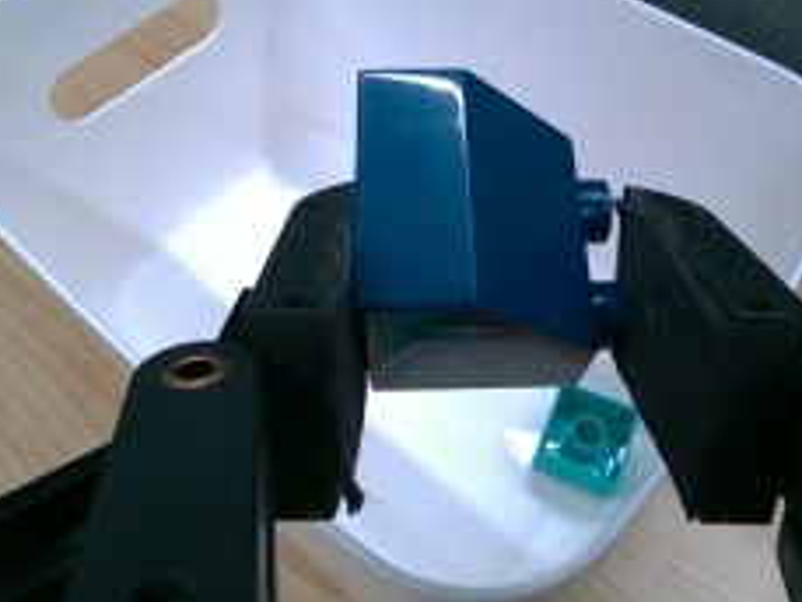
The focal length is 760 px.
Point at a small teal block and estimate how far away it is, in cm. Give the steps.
Location: (579, 456)
Edge pixels: (571, 482), (603, 396)
Apparent size = sqrt((603 - 571)**2 + (482 - 396)**2) = 92 px
Actual size ~ 3.4 cm
Distance = focal length * actual size / apparent size = 760 * 3.4 / 92 = 28.1 cm
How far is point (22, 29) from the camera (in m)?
0.271
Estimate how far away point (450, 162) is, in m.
0.090
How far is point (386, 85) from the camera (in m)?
0.094
